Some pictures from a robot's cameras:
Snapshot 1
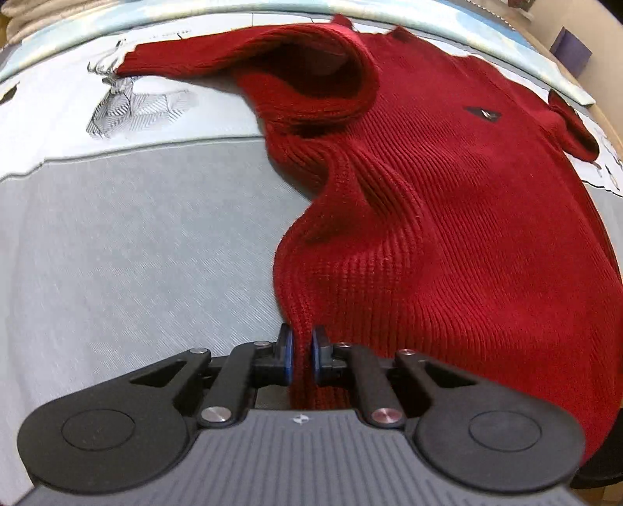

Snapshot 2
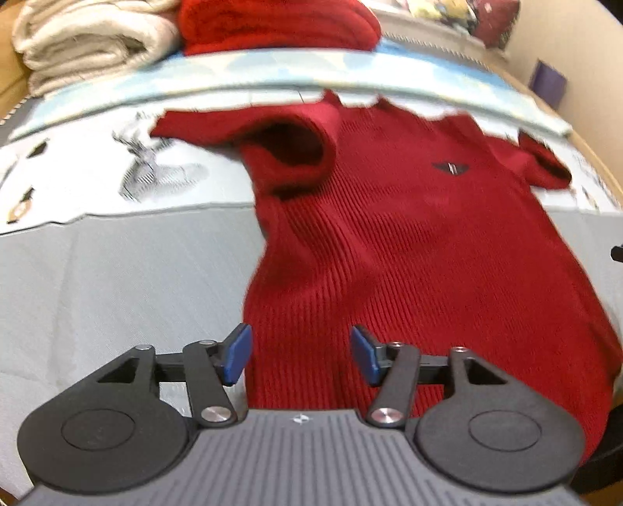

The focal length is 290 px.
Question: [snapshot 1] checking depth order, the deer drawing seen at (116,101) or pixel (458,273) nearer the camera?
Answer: pixel (458,273)

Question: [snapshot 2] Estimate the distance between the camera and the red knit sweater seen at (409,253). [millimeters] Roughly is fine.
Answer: 276 millimeters

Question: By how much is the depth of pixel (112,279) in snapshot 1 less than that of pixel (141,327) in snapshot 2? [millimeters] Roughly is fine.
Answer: 37 millimeters

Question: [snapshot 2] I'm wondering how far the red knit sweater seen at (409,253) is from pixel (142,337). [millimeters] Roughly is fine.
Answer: 259 millimeters

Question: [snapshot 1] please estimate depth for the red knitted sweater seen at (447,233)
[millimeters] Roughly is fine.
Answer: 202 millimeters

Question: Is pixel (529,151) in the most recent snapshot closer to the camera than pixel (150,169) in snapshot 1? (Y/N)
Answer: N

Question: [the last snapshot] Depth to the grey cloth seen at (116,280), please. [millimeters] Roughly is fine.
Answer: 234 millimeters

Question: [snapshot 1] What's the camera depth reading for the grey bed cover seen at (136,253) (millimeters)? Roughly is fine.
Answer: 184 millimeters

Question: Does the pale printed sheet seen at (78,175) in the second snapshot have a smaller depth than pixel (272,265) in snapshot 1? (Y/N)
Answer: N

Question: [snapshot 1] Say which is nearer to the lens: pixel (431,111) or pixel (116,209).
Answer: pixel (116,209)

